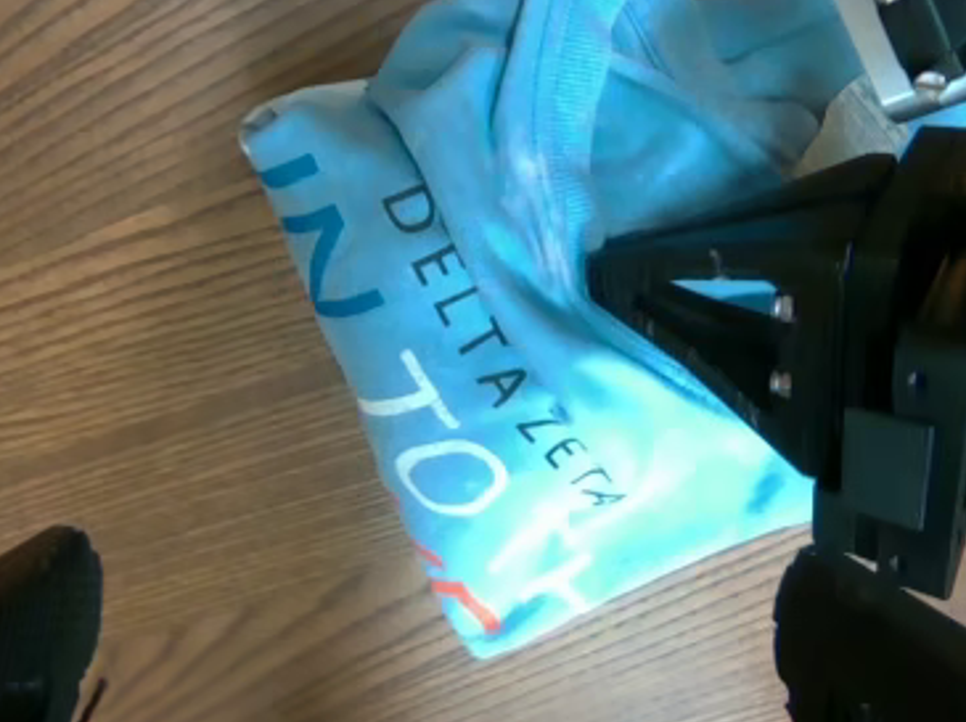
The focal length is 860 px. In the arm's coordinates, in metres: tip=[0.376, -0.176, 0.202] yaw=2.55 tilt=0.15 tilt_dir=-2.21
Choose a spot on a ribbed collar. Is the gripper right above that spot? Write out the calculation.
Ribbed collar: at (588, 46)
Spot straight below the gripper: (440, 225)
Gap right in the image ≈ 0.041 m
Gap up in the image ≈ 0.049 m
Image right, in the arm's axes = (cos(yaw), sin(yaw)) = (cos(2.55), sin(2.55)) = (-0.830, 0.558)
Image up, in the arm's axes = (-sin(yaw), cos(yaw)) = (-0.558, -0.830)
Move = gap right · image right + gap up · image up = 0.041 · (-0.830, 0.558) + 0.049 · (-0.558, -0.830) = (-0.061, -0.018) m
New position = tip + move = (0.376, -0.176) + (-0.061, -0.018) = (0.315, -0.194) m
Distance to move = √((-0.061)² + (-0.018)²) = 0.064 m
Lined up (within 0.02 m)? 0.064 ≥ 0.02, so no
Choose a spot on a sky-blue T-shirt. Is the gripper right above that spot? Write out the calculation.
Sky-blue T-shirt: at (469, 191)
Spot straight below the gripper: (440, 225)
Gap right in the image ≈ 0.008 m
Gap up in the image ≈ 0.010 m
Image right, in the arm's axes = (cos(yaw), sin(yaw)) = (cos(2.55), sin(2.55)) = (-0.830, 0.558)
Image up, in the arm's axes = (-sin(yaw), cos(yaw)) = (-0.558, -0.830)
Move = gap right · image right + gap up · image up = 0.008 · (-0.830, 0.558) + 0.010 · (-0.558, -0.830) = (-0.012, -0.004) m
New position = tip + move = (0.376, -0.176) + (-0.012, -0.004) = (0.364, -0.180) m
Distance to move = √((-0.012)² + (-0.004)²) = 0.013 m
Lined up (within 0.02 m)? 0.013 < 0.02, so yes
